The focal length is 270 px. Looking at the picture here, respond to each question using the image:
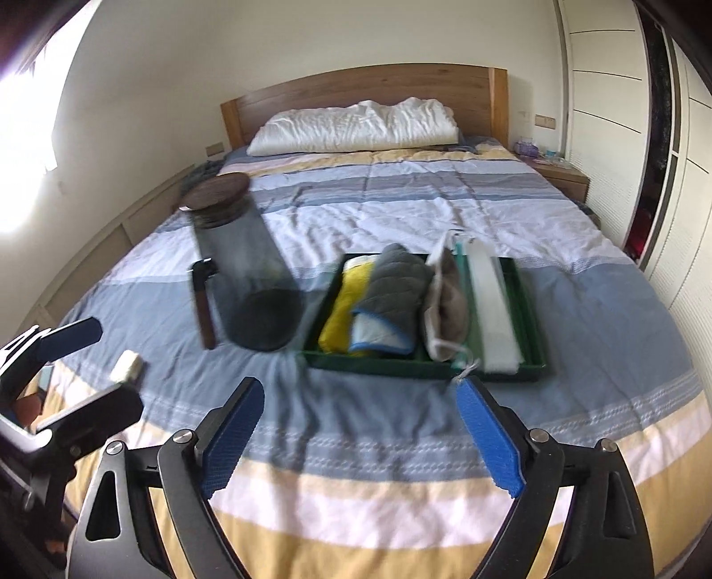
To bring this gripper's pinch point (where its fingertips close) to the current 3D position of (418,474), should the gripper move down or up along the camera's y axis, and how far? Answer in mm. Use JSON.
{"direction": "down", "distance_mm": 131}

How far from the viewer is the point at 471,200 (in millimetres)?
671

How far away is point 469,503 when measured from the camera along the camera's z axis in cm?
21.0

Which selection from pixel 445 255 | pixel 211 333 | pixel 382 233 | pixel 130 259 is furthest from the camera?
pixel 130 259

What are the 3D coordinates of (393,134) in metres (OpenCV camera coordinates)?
(0.142, -0.746, 1.050)

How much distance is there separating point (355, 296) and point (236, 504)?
0.31 meters

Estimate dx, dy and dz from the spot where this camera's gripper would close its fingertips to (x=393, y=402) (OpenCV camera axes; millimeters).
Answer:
(37, 72, 180)

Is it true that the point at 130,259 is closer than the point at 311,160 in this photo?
Yes

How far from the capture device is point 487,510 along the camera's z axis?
199mm

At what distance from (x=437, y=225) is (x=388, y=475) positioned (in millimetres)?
508

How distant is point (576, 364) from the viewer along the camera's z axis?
0.29m

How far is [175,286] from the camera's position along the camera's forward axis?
1.836 feet

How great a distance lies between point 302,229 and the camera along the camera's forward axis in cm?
66.0

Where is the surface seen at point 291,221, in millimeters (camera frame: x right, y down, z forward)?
(-181, -226, 705)

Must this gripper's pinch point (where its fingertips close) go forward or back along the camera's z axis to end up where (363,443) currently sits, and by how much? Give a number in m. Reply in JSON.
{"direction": "forward", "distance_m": 0.148}

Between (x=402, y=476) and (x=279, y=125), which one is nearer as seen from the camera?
(x=402, y=476)

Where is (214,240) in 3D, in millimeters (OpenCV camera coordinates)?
(-174, -79, 298)

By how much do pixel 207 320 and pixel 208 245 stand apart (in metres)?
0.09

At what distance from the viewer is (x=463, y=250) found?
1.419 ft

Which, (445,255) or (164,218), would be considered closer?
(445,255)

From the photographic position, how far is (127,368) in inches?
14.11

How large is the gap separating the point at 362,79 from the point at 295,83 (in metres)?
0.40

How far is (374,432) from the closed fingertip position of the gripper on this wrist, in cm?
18.5

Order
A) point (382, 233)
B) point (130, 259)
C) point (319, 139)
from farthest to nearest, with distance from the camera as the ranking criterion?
point (319, 139) > point (130, 259) > point (382, 233)

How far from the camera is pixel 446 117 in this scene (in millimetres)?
987

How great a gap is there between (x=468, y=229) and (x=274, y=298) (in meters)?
0.43

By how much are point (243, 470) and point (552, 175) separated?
5.523 feet
